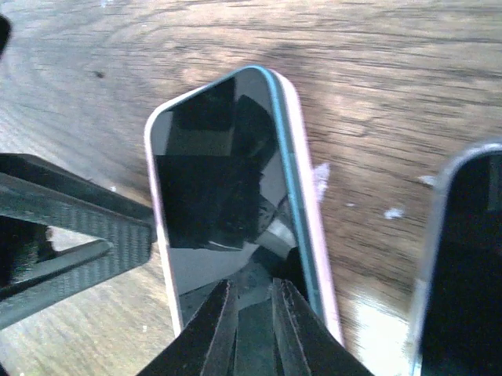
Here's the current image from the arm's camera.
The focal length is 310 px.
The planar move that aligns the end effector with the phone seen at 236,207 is 0.3 inches left and 0.6 inches up.
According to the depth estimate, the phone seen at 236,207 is 4.5 inches from the camera.
